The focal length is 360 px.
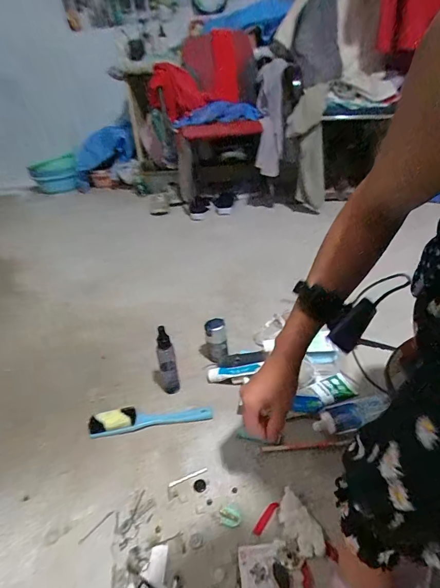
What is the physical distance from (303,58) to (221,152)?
0.659 m

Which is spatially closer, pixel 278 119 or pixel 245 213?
pixel 278 119

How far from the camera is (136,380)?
79.9cm

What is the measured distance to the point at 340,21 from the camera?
1.714m

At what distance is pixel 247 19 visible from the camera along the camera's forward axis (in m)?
2.217

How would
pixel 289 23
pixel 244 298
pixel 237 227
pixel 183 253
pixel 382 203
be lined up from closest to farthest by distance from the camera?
pixel 382 203
pixel 244 298
pixel 183 253
pixel 237 227
pixel 289 23

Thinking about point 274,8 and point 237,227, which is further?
point 274,8

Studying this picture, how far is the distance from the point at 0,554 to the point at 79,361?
42.3 cm

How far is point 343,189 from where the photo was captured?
1.786m

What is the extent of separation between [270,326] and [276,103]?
3.930ft

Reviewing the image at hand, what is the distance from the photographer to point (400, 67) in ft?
5.344

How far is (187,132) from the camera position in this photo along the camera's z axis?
64.04 inches

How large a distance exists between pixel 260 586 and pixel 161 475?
0.700ft

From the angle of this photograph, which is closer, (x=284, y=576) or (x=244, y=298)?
(x=284, y=576)

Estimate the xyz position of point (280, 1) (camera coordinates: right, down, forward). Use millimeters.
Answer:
(388, -1874, 2304)

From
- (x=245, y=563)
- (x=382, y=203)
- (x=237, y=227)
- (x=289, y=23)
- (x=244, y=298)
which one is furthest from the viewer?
(x=289, y=23)

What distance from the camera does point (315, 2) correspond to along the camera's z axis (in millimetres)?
1785

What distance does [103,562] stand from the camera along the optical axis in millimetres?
482

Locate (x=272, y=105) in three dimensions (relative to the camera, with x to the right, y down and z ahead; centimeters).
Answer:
(24.0, -86.4, 164.9)

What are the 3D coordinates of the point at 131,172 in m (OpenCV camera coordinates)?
(-0.582, -0.798, 2.355)

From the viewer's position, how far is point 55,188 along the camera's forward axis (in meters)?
2.595

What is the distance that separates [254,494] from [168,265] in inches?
42.68

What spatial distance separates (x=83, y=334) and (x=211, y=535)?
611 millimetres
